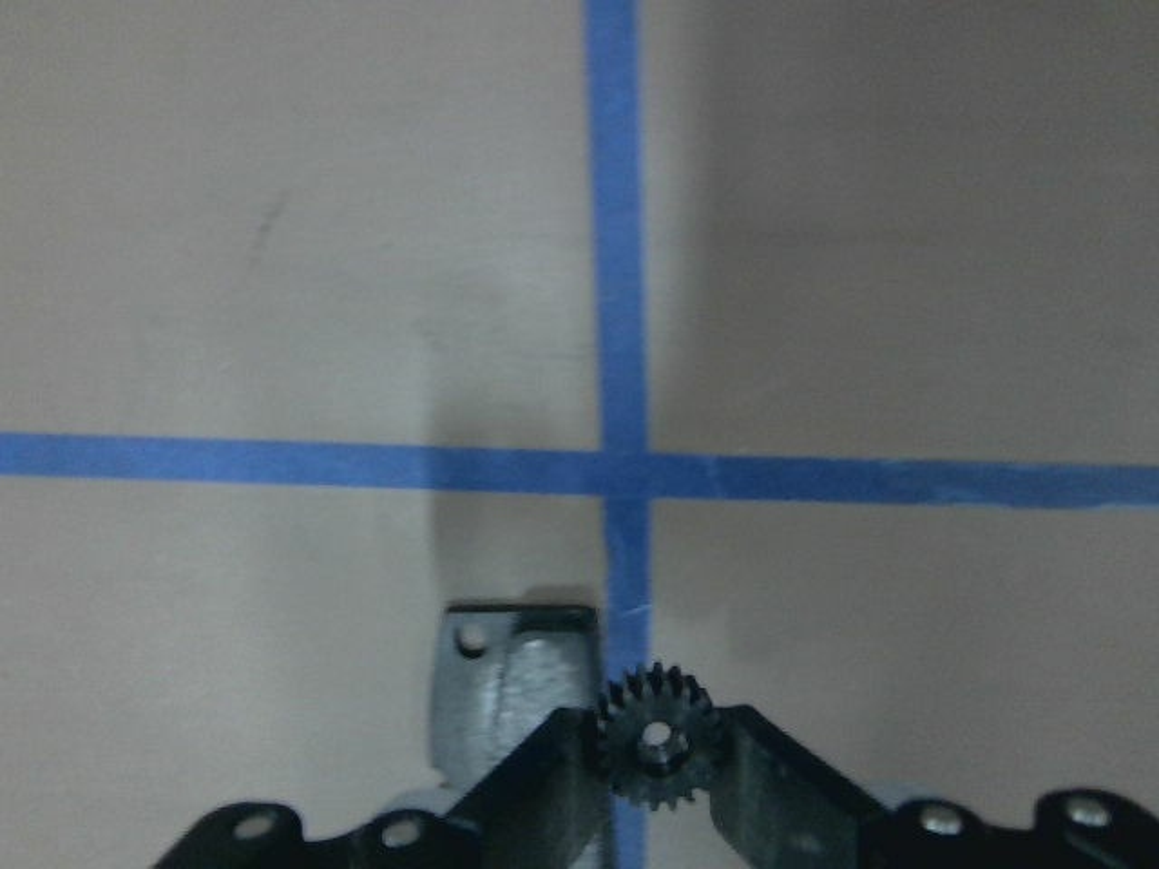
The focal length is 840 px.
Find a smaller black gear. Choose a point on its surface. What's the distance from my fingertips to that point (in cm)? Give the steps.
Where the fingertips would meet: pixel (649, 738), depth ≈ 16.0 cm
Smaller black gear: pixel (661, 728), depth ≈ 14.1 cm
Ahead = object depth - fingertip depth = 14.1 - 16.0 = -1.9 cm
Right of the fingertips ≈ 0.1 cm
Down from the fingertips ≈ -0.8 cm
Distance = sqrt(ahead^2 + right^2 + down^2) = sqrt((-1.9)^2 + 0.1^2 + (-0.8)^2) = 2.1 cm
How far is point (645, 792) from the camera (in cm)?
12.3
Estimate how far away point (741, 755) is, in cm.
12.7
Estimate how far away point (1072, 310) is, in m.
0.163
